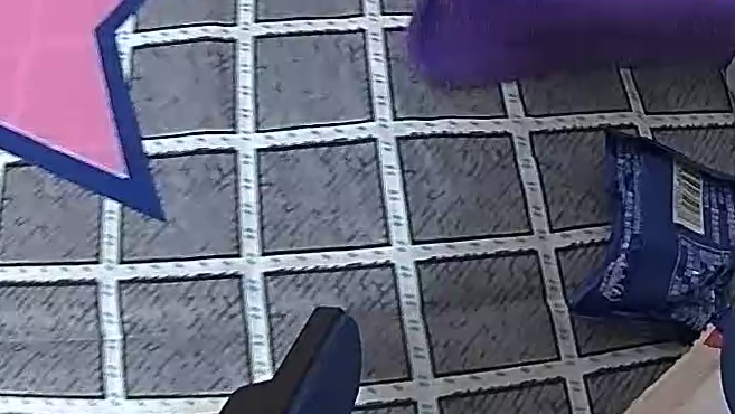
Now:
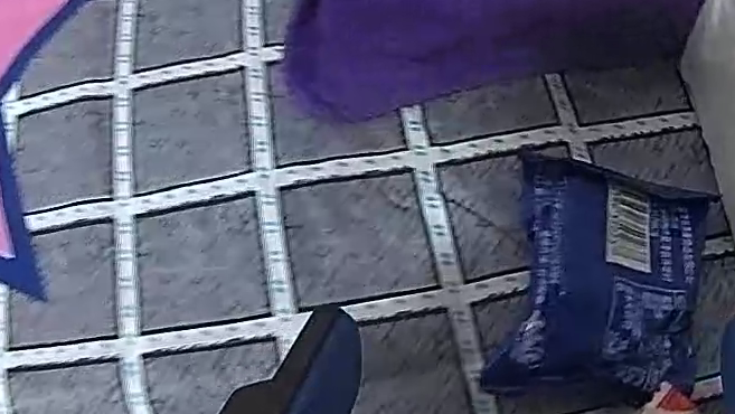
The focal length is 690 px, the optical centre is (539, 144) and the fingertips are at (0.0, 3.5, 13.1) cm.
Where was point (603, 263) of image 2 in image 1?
[670, 223]
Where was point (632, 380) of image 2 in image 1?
[685, 320]
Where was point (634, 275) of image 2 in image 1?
[693, 235]
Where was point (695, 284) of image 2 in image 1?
out of view
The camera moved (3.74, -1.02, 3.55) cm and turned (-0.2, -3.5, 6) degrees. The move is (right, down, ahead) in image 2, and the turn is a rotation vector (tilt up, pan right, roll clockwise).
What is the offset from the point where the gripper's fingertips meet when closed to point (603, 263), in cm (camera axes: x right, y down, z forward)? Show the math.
In image 1: (670, 223)
Lens distortion: small
With the camera's turn undone = (670, 223) rotated by (0.2, 3.5, -6) degrees = (722, 205)
Parallax in x = 722 - 603 = 119 px
Pixels from centre = 722 - 539 = 183 px
Depth = (focal length * move right - pixels from centre * move ahead) / parallax = (690 * 3.74 - 183 * 3.55) / 119 = (2580.6 - 649.65) / 119 = 1930.95 / 119 = 16.2 cm
Right of the camera = (x - centre x) * depth / focal length = (603 - 539) * 16.2 / 690 = 1.5 cm
Down from the camera = (y - centre y) * depth / focal length = (263 - 144) * 16.2 / 690 = 2.8 cm
Offset = (right, down, depth) - fingertips = (1.5, 2.8, 16.2) - (0.0, 3.5, 13.1) = (1.5, -0.7, 3.1) cm
Would closing now pinch that exact spot? no
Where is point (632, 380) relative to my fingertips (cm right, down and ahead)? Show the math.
In image 1: (685, 320)
Lens distortion: small
With the camera's turn undone = (685, 320) rotated by (0.2, 3.5, -6) degrees = (747, 302)
Parallax in x = 747 - 632 = 115 px
Pixels from centre = 747 - 539 = 208 px
Depth = (focal length * move right - pixels from centre * move ahead) / parallax = (690 * 3.74 - 208 * 3.55) / 115 = (2580.6 - 738.4) / 115 = 1842.2 / 115 = 16.0 cm
Right of the camera: about 2.3 cm
Down from the camera: about 5.8 cm
Offset = (right, down, depth) - fingertips = (2.3, 5.8, 16.0) - (0.0, 3.5, 13.1) = (2.3, 2.3, 2.9) cm
Would closing now pinch that exact spot? no
